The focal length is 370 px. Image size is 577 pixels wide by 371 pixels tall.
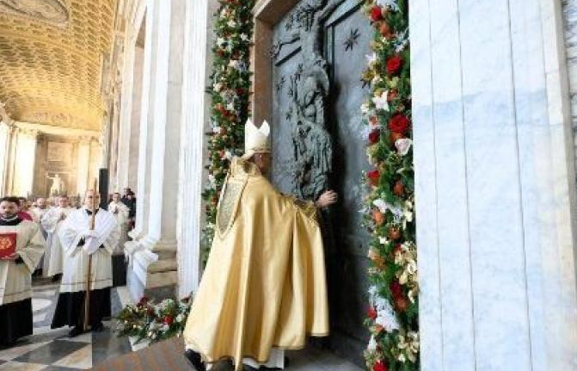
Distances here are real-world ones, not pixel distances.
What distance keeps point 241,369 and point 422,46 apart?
2.25 m

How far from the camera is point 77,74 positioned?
2182 cm

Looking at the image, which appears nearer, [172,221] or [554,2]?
[554,2]

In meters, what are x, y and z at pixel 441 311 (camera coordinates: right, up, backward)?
(0.61, -0.50, -1.50)

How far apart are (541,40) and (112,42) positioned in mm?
17511

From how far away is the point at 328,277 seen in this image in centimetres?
312

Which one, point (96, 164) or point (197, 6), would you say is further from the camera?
point (96, 164)

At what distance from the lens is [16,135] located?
30153 mm

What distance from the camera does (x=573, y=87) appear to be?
1.19m

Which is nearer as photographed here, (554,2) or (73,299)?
(554,2)

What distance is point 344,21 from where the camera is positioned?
3184mm

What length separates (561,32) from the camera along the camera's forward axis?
3.98 ft

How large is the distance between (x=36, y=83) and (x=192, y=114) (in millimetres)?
25401

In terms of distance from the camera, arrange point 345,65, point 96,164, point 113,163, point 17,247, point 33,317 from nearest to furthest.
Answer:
point 345,65
point 17,247
point 33,317
point 113,163
point 96,164

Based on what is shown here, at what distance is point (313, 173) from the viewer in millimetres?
3202

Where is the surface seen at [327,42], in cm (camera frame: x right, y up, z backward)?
(35, 129, -337)

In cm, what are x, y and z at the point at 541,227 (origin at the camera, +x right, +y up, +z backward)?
(80, -13, -119)

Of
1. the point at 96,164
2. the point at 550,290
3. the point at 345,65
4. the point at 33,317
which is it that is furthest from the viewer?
the point at 96,164

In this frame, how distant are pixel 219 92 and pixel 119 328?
321 centimetres

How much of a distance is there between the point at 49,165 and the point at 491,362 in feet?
129

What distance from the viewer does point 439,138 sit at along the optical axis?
5.03 feet

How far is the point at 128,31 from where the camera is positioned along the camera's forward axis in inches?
468

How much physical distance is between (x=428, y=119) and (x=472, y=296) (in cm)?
73
